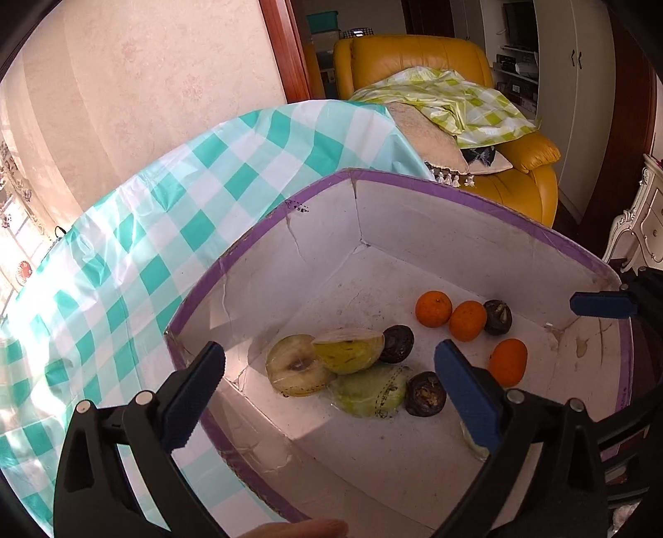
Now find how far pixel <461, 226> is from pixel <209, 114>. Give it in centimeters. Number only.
72.9

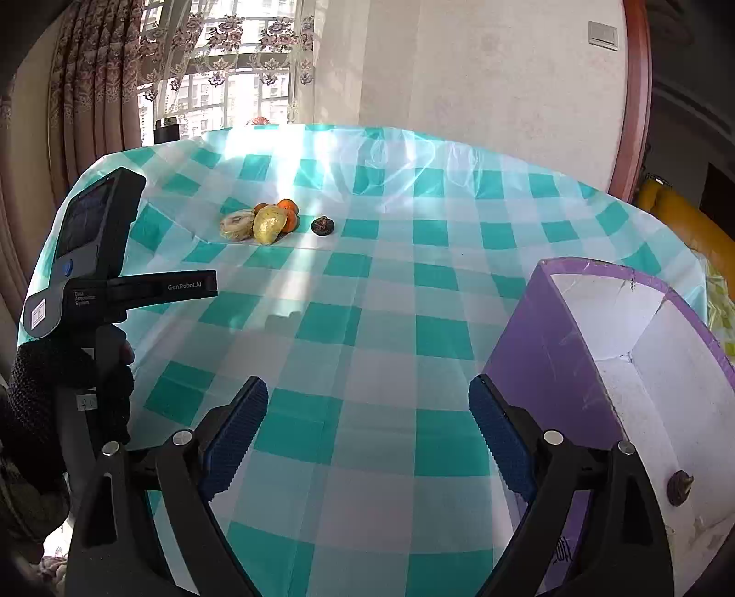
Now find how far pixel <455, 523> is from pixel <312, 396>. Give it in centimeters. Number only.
14.1

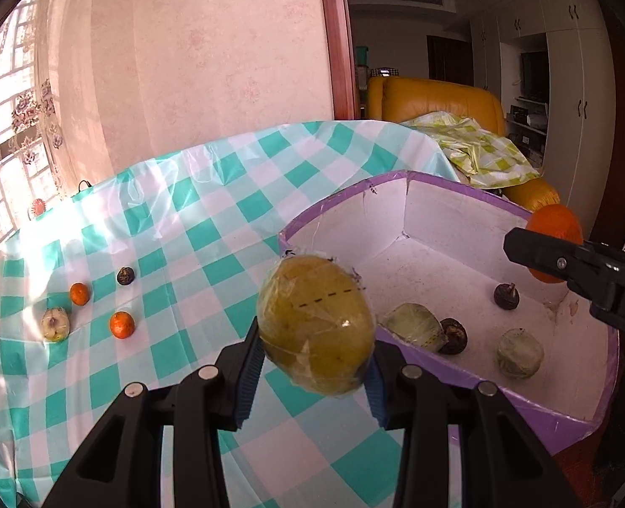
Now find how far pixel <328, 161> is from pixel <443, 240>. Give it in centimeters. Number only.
26.5

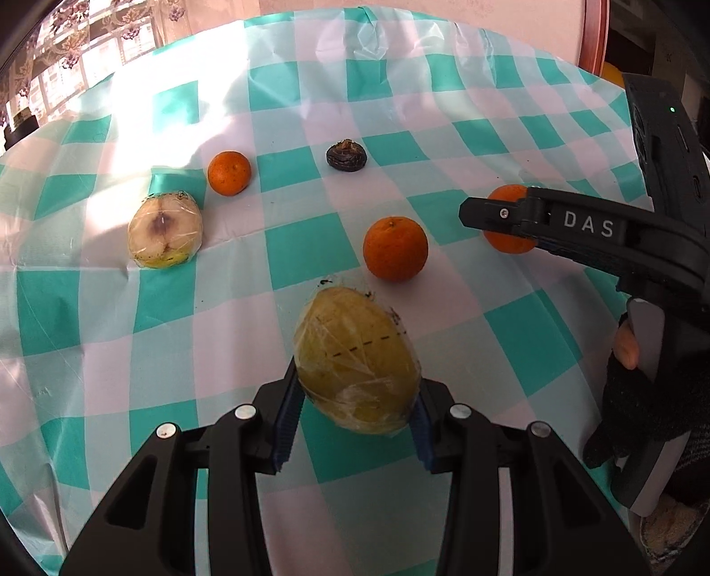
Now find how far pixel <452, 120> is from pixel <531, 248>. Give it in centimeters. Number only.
21.8

